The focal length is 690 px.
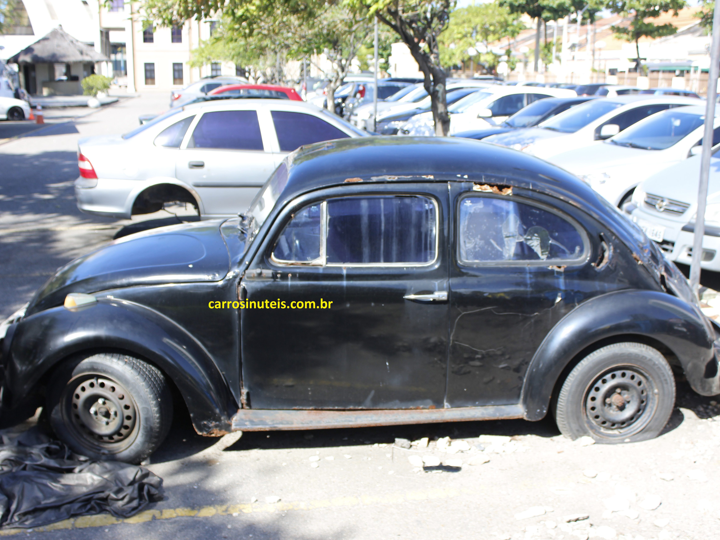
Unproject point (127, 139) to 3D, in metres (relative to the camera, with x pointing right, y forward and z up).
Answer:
(-2.82, 8.42, 1.58)

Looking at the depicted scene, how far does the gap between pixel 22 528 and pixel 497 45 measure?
176 feet

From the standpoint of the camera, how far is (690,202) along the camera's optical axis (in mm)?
6691

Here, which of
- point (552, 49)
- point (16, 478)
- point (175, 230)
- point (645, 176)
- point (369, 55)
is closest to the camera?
point (16, 478)

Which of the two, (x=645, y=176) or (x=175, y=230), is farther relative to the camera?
(x=645, y=176)

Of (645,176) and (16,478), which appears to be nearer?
(16,478)

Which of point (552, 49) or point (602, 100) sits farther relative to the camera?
point (552, 49)

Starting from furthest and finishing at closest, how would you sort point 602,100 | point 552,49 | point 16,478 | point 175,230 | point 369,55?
point 552,49
point 369,55
point 602,100
point 175,230
point 16,478

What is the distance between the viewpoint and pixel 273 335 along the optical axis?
378cm

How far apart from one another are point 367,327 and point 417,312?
29 centimetres

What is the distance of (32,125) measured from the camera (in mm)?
25618

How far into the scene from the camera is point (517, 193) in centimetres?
386

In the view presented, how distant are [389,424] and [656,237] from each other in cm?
435

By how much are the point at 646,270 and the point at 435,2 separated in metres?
6.62

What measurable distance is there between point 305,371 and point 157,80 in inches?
2479

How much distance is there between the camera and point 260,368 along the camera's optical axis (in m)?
3.82

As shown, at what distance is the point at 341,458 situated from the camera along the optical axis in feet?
13.2

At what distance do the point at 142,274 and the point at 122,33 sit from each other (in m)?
68.9

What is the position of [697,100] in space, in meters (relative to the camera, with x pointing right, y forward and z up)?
(5.32, 10.77, 2.66)

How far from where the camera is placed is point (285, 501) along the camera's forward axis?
3612 mm

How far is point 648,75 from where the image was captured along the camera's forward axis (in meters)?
45.7

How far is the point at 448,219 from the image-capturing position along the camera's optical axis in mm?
3796

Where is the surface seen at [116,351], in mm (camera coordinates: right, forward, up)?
(-1319, 3773, -439)
